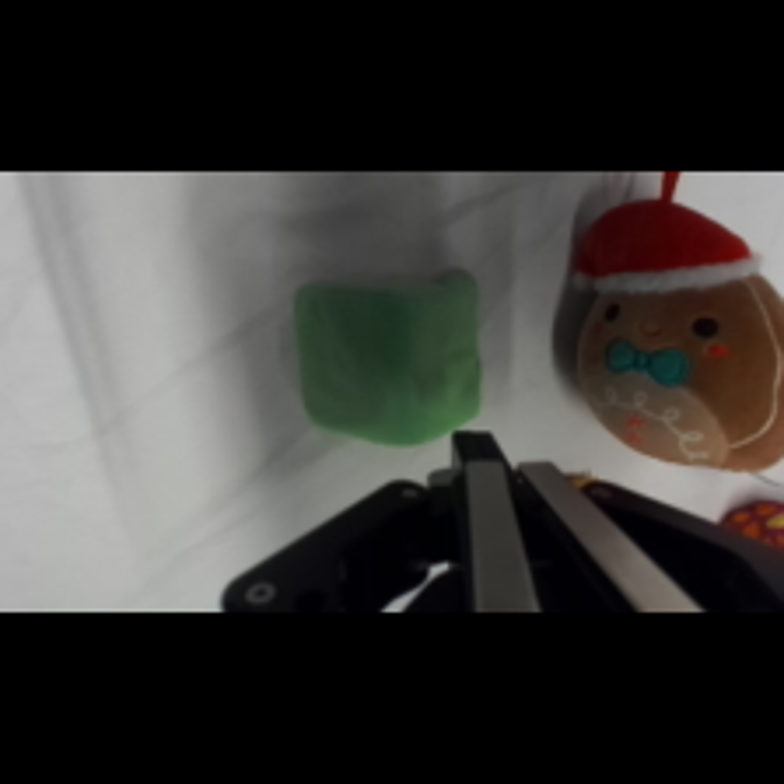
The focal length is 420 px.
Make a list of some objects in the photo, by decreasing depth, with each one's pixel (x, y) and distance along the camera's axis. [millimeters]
green cloth: [383, 365]; 211 mm
brown gingerbread plush toy: [684, 334]; 186 mm

